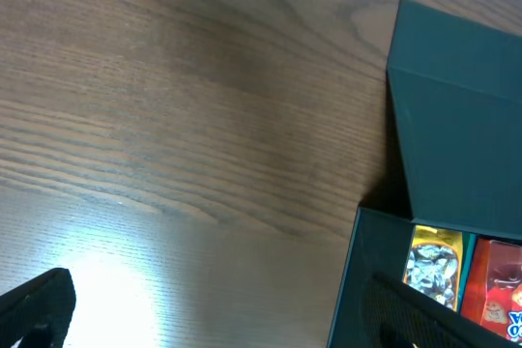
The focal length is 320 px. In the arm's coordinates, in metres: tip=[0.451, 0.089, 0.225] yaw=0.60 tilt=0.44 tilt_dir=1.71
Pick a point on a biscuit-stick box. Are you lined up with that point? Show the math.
Biscuit-stick box: at (493, 294)
Going straight down, the gripper lands at: (167, 192)
Offset right in the picture ~ 0.333 m
Offset up in the picture ~ -0.101 m
Picture right, in the arm's axes = (cos(yaw), sin(yaw)) = (cos(0.60), sin(0.60)) = (0.825, 0.565)
Picture up, in the arm's axes = (-sin(yaw), cos(yaw)) = (-0.565, 0.825)
Move = offset right * picture right + offset up * picture up = 0.333 * (0.825, 0.565) + (-0.101) * (-0.565, 0.825) = (0.332, 0.105) m
Goal = tip + move = (0.451, 0.089) + (0.332, 0.105) = (0.783, 0.194) m
Distance to move = sqrt(0.332**2 + 0.105**2) = 0.348 m
Lined up (within 0.02 m)? 0.348 >= 0.02, so no
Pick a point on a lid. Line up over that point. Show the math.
Lid: at (454, 66)
Going straight down, the gripper lands at: (167, 192)
Offset right in the picture ~ 0.343 m
Offset up in the picture ~ 0.152 m
Picture right, in the arm's axes = (cos(yaw), sin(yaw)) = (cos(0.60), sin(0.60)) = (0.825, 0.565)
Picture up, in the arm's axes = (-sin(yaw), cos(yaw)) = (-0.565, 0.825)
Move = offset right * picture right + offset up * picture up = 0.343 * (0.825, 0.565) + 0.152 * (-0.565, 0.825) = (0.197, 0.319) m
Goal = tip + move = (0.451, 0.089) + (0.197, 0.319) = (0.648, 0.408) m
Distance to move = sqrt(0.197**2 + 0.319**2) = 0.375 m
Lined up to begin with (within 0.02 m)? 0.375 >= 0.02, so no
